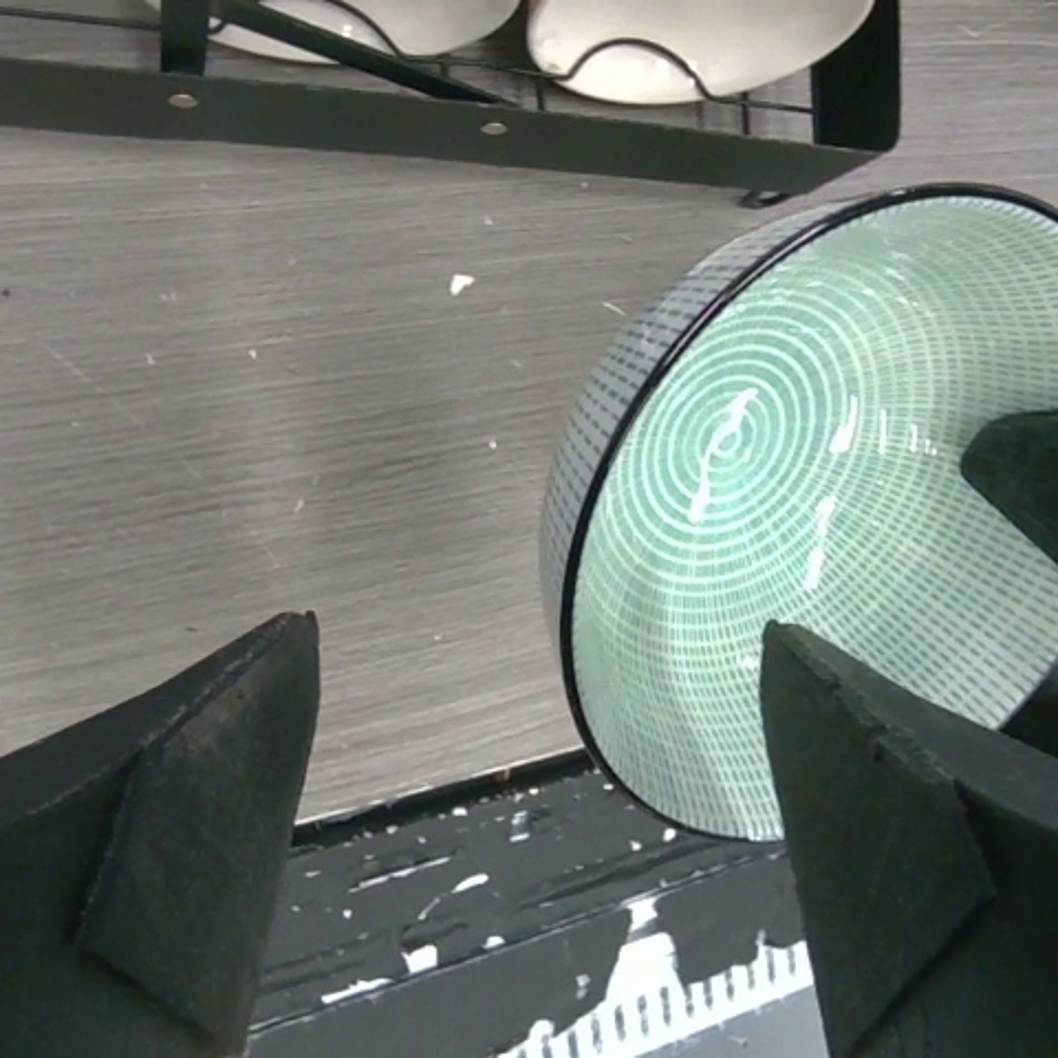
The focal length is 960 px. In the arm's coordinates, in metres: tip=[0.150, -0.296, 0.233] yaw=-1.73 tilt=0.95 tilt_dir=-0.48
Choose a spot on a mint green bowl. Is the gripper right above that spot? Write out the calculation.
Mint green bowl: at (911, 314)
Where the gripper would land: (534, 649)
Offset right in the image ≈ 0.066 m
Offset up in the image ≈ 0.056 m
Image right, in the arm's axes = (cos(yaw), sin(yaw)) = (cos(-1.73), sin(-1.73)) = (-0.159, -0.987)
Image up, in the arm's axes = (-sin(yaw), cos(yaw)) = (0.987, -0.159)
Move = offset right * image right + offset up * image up = 0.066 * (-0.159, -0.987) + 0.056 * (0.987, -0.159) = (0.045, -0.074) m
Target = tip + move = (0.150, -0.296) + (0.045, -0.074) = (0.195, -0.370) m
Distance to move = sqrt(0.045^2 + (-0.074)^2) = 0.087 m
Lined up (within 0.02 m)? 0.087 >= 0.02, so no
